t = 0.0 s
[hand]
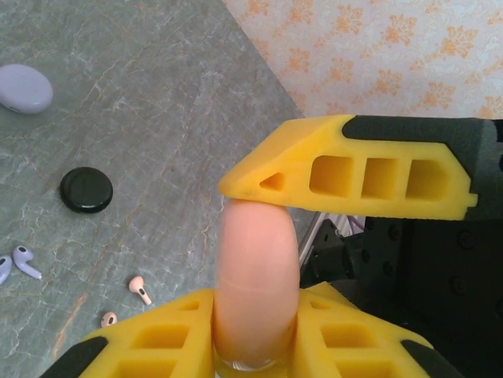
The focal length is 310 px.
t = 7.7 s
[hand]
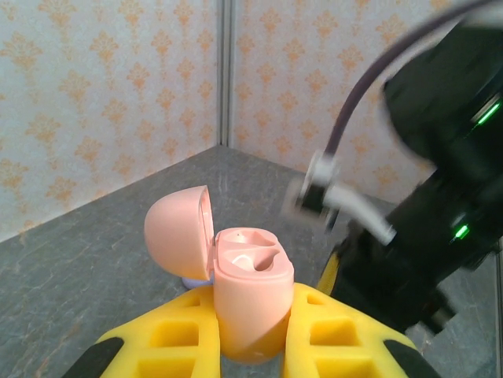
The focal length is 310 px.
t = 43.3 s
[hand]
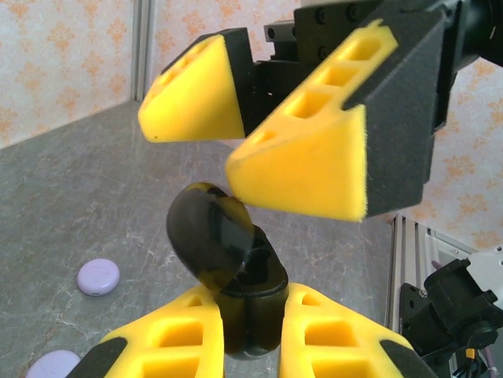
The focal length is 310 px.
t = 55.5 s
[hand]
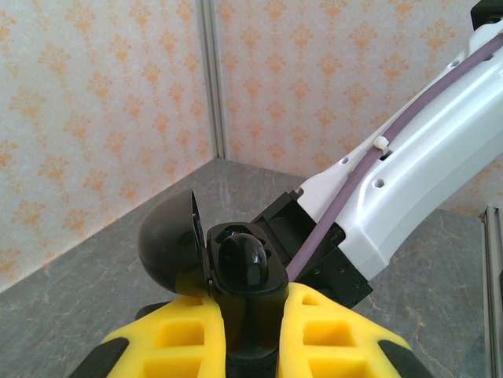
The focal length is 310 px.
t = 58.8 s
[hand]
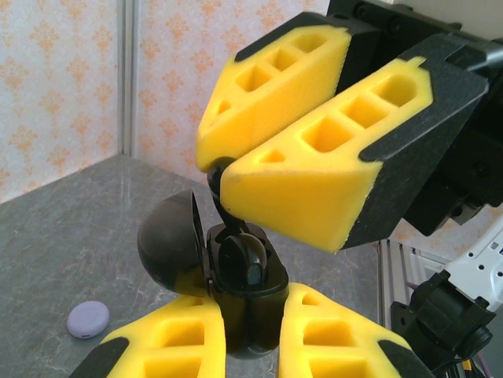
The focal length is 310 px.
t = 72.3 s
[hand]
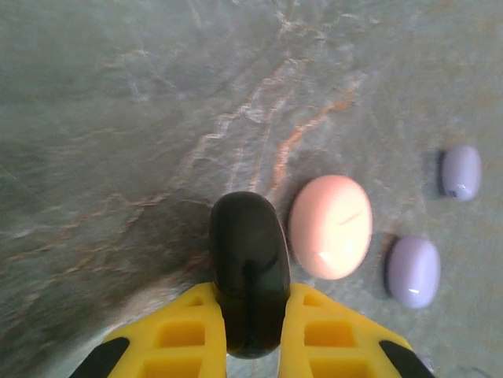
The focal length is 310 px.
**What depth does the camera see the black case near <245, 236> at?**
Close to 3.1 inches.

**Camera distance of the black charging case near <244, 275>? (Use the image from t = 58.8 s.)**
I'd say 3.0 inches.

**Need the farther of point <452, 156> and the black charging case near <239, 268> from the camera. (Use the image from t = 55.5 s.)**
Point <452, 156> is the more distant one.

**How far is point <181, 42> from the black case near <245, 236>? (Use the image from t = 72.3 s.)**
Somewhere around 2.9 inches.

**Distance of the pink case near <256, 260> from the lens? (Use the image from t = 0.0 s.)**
2.7 inches from the camera.

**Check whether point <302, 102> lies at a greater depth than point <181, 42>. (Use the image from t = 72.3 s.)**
yes

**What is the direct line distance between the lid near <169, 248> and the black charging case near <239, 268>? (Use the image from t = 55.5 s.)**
Around 0.7 inches, point to point.

